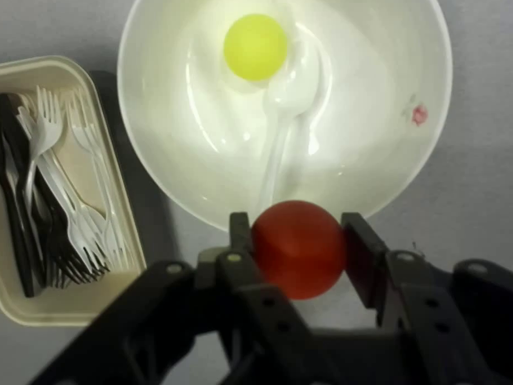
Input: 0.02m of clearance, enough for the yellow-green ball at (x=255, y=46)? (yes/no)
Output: No.
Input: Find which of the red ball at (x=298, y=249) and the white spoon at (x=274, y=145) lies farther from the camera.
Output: white spoon
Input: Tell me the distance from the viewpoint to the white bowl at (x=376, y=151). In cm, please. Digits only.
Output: 25.3
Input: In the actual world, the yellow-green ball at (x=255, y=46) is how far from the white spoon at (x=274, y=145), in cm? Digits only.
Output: 6.4
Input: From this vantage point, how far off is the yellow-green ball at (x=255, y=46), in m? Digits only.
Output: 0.250
